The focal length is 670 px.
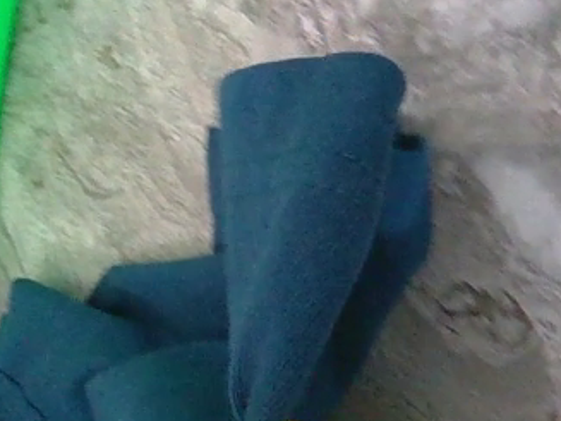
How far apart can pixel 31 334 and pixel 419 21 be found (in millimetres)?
174

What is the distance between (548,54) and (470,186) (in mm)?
32

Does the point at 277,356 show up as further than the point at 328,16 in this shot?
No

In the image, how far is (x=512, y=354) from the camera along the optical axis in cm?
14.4

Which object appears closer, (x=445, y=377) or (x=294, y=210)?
(x=294, y=210)

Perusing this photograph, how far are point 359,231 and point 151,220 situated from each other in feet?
0.392

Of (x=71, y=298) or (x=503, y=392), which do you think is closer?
(x=503, y=392)

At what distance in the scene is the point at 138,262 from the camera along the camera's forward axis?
22.2cm

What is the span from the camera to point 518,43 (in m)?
0.146

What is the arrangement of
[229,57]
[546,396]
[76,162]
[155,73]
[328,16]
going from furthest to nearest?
[76,162] > [155,73] > [229,57] > [328,16] > [546,396]

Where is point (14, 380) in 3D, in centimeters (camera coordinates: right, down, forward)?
(-10.2, 6.5, 25.2)

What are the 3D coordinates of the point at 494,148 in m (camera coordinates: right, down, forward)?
(0.047, -0.014, 0.148)

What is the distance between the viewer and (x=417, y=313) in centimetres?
15.8

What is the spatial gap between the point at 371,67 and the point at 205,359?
0.306 ft

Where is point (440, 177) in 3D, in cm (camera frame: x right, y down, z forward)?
(3.7, -0.8, 15.6)

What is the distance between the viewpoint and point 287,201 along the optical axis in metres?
0.115

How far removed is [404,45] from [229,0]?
0.064 m

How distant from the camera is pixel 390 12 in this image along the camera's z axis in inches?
6.56

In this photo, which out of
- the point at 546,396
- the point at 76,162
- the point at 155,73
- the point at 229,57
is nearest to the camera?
the point at 546,396

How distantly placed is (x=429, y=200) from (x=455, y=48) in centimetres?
3.5

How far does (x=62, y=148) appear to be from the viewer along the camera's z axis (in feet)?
0.834

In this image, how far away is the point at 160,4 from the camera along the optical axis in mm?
222

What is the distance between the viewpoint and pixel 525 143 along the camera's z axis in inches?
5.68
